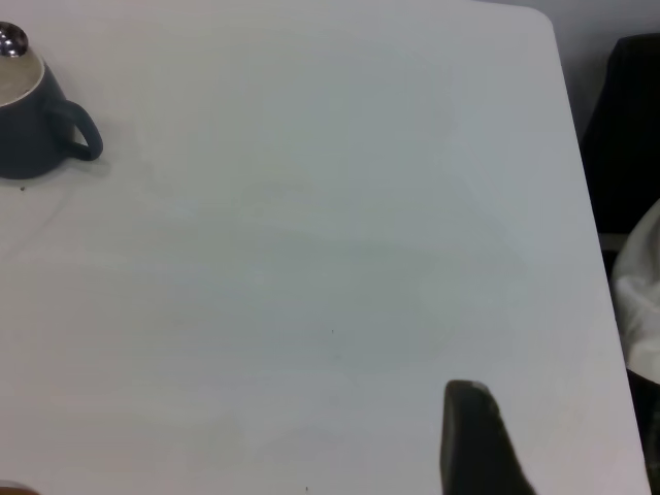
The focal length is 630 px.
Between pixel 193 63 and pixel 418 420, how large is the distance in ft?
1.400

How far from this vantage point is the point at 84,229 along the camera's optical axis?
544 millimetres

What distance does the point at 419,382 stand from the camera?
1.641ft

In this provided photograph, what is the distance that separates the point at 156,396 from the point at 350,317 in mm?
165

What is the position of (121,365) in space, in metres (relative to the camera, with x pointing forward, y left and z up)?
(0.485, 0.156, -0.087)

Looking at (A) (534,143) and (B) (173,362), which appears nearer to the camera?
(B) (173,362)

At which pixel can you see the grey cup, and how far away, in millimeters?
(28,129), 515 millimeters

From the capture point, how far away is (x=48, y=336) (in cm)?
49.1

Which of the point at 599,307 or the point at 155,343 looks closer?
the point at 155,343

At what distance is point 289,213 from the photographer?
22.54 inches

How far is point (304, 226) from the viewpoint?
56.8cm

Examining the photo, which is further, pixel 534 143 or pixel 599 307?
pixel 534 143

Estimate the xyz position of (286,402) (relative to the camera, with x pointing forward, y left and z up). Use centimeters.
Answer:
(48.2, 2.9, -11.5)

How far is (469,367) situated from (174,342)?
0.238 metres

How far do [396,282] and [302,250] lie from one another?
0.286ft

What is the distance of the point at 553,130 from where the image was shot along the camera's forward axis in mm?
658

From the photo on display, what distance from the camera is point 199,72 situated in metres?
0.654

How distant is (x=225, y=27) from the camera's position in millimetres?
693
